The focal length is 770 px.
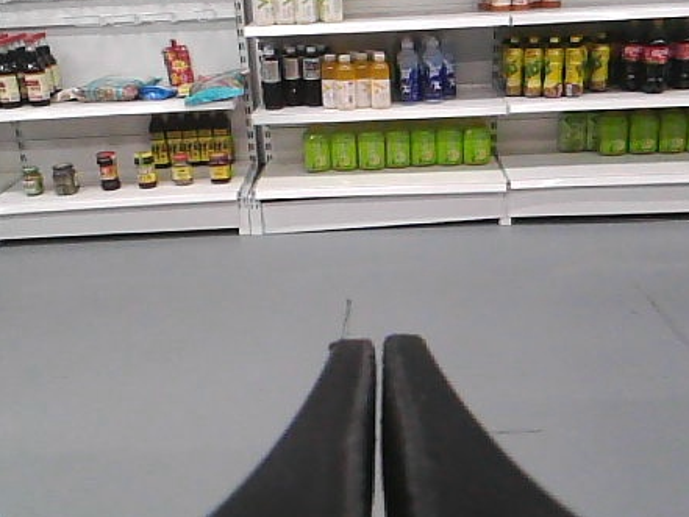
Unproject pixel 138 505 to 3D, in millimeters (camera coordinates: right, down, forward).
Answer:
(-395, 472, 1550)

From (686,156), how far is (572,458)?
152.5 cm

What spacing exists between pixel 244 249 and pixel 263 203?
180mm

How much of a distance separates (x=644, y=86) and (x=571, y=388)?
1.245 m

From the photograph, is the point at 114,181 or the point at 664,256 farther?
the point at 114,181

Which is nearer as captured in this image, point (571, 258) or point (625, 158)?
point (571, 258)

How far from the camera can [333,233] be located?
9.045 feet

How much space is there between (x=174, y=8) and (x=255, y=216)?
84.8 cm

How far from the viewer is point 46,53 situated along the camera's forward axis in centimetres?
280.0

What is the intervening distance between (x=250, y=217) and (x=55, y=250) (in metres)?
0.685

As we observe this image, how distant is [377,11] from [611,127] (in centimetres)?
95.0

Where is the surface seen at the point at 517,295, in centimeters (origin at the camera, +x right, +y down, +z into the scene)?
(48.3, 10.5, 216.4)

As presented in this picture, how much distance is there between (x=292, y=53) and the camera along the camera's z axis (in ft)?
8.920

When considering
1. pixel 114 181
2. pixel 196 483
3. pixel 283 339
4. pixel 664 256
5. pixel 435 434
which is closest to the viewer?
pixel 435 434

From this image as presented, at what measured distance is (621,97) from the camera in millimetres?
2499

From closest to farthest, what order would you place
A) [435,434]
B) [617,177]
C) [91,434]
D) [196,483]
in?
1. [435,434]
2. [196,483]
3. [91,434]
4. [617,177]

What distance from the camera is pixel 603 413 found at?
1.665 m

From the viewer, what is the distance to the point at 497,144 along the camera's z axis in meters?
2.853

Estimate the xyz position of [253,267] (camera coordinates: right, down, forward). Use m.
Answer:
(-0.295, 0.029, 2.526)

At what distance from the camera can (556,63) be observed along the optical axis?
248.6 centimetres

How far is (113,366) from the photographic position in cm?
202.9

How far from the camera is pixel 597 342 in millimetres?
1926

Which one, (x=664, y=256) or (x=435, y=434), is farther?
(x=664, y=256)
